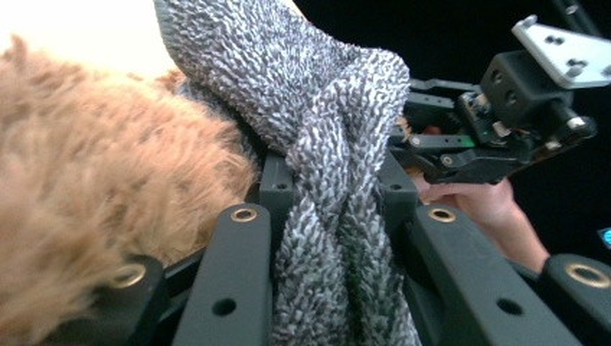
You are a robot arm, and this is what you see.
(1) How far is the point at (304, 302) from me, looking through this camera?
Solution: Estimated at 7.6cm.
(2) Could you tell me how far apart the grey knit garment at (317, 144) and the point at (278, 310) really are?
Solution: I get 4.2cm.
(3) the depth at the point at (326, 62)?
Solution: Its depth is about 9.9cm.
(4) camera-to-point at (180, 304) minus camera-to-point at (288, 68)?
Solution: Around -3.2cm, I think.
